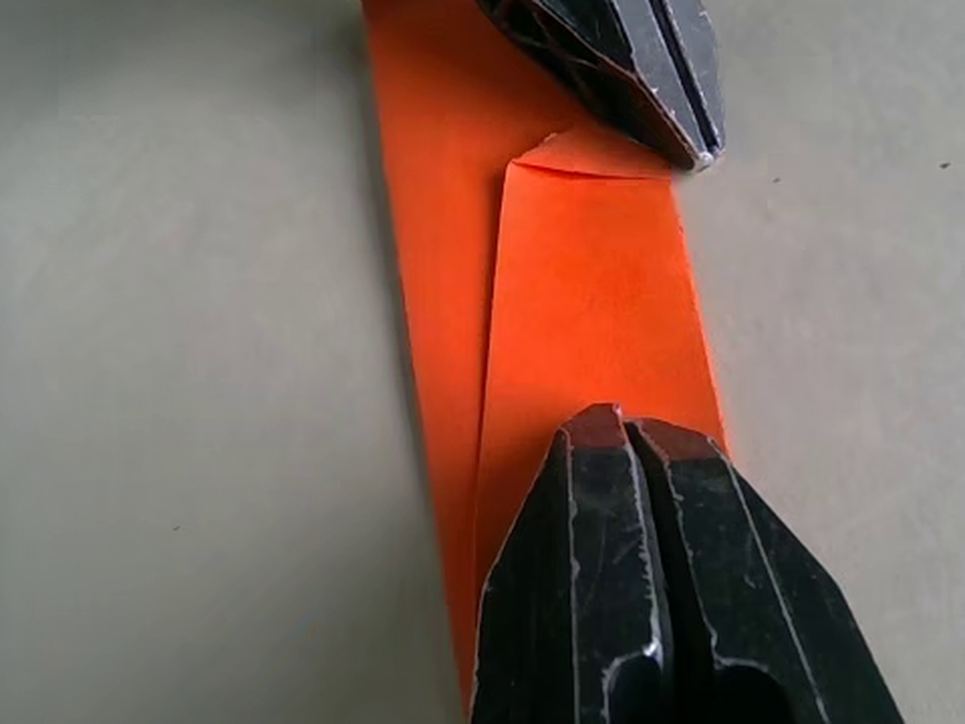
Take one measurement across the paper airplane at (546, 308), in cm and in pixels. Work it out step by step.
Real size: about 4.5 cm
Opposite edges: (405, 330), (694, 287)
Apparent size = sqrt((694 - 405)^2 + (330 - 287)^2) = 292 px
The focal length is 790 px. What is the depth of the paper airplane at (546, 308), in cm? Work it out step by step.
Depth = focal length * real size / apparent size = 790 * 4.5 / 292 = 12.2 cm
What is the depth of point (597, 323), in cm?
11.8
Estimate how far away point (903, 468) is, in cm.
10.1
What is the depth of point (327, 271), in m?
0.126
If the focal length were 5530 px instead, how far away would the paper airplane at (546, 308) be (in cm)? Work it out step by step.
Depth = focal length * real size / apparent size = 5530 * 4.5 / 292 = 85.2 cm
